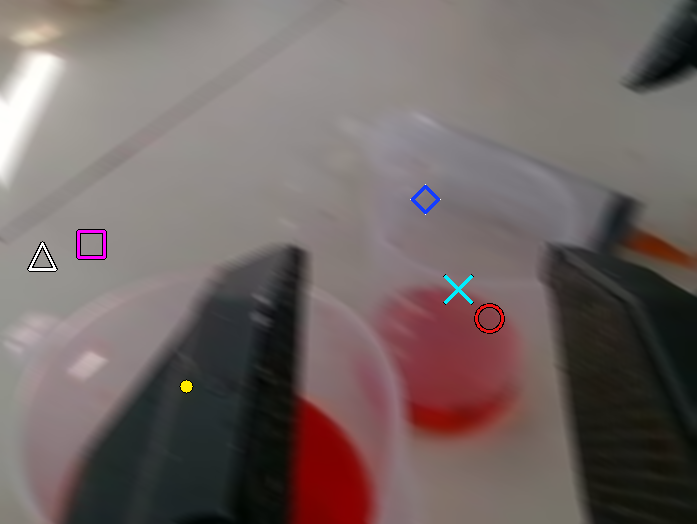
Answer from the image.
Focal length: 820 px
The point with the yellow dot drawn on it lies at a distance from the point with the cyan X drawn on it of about 249 millimeters.
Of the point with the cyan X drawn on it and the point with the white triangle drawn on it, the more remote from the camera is the point with the white triangle drawn on it.
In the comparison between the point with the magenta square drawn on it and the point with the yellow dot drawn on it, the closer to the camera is the point with the yellow dot drawn on it.
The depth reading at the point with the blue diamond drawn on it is 410 millimeters.
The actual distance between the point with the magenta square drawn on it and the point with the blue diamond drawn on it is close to 164 millimeters.
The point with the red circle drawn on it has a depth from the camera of 310 millimeters.
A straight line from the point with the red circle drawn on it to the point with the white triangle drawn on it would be 206 millimeters long.
